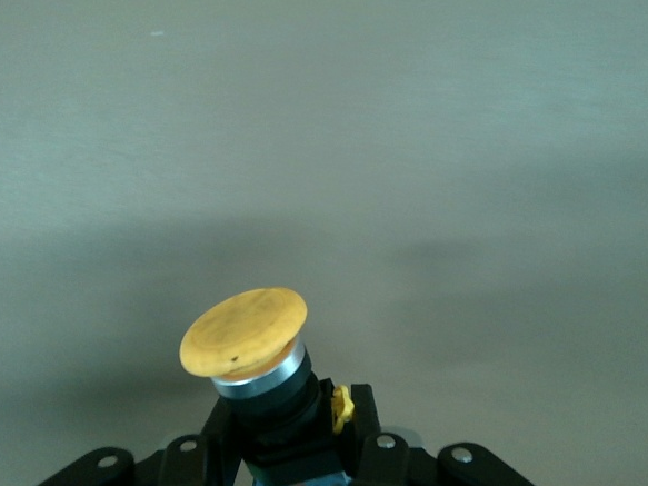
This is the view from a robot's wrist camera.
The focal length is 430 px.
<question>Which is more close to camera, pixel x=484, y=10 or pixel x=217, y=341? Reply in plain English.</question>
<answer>Between pixel x=217, y=341 and pixel x=484, y=10, the nearer to the camera turns out to be pixel x=217, y=341.</answer>
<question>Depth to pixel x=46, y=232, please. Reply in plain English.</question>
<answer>Looking through the camera, pixel x=46, y=232 is about 288 mm away.</answer>
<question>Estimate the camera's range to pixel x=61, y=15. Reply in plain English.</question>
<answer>Seen from the camera, pixel x=61, y=15 lies at a depth of 265 mm.</answer>
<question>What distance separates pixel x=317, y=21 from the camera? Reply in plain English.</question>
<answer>Pixel x=317, y=21 appears at a camera distance of 261 mm.</answer>
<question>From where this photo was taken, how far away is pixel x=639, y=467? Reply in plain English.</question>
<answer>Measured from the camera, pixel x=639, y=467 is 298 mm away.</answer>
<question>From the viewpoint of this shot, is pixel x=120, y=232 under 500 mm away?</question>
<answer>Yes.</answer>
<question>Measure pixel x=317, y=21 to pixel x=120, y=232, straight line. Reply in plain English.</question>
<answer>In the real scene, pixel x=317, y=21 and pixel x=120, y=232 are separated by 185 mm, point to point.</answer>
